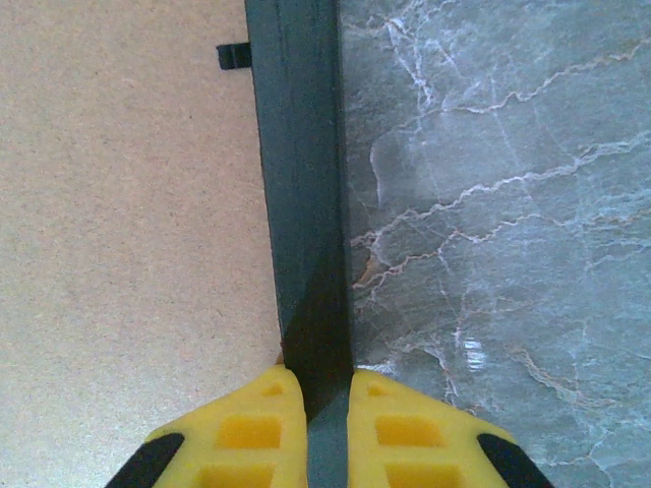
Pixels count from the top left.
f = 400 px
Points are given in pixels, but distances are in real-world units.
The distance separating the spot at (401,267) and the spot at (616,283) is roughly 0.050 m.
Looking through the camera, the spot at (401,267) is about 0.094 m away.
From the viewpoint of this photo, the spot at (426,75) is 0.080 m away.
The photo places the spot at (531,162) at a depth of 0.084 m.
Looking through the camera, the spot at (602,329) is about 0.095 m away.
